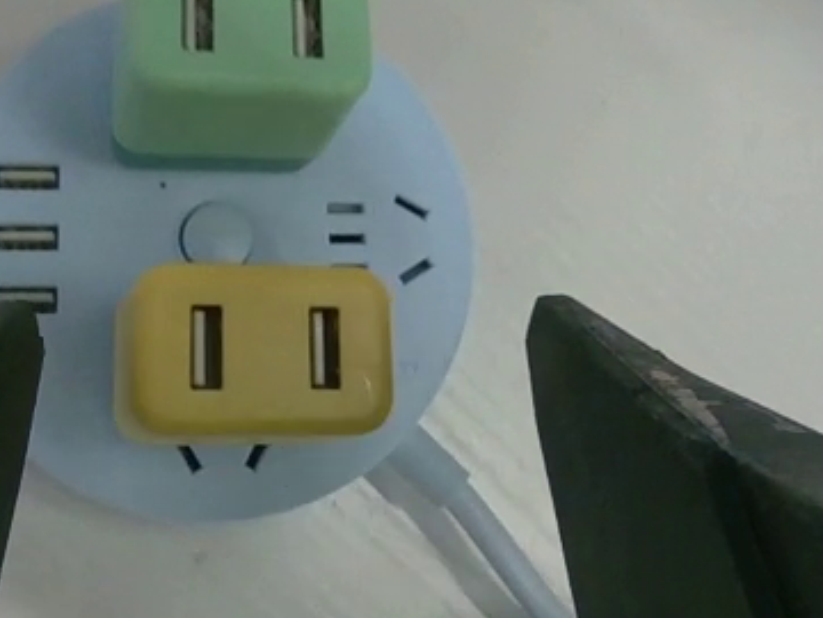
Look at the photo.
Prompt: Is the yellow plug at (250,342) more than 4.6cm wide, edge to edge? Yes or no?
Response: no

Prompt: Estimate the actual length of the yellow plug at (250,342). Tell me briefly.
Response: About 4.1cm, I think.

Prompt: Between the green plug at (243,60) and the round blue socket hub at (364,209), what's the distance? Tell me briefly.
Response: Approximately 5.7cm.

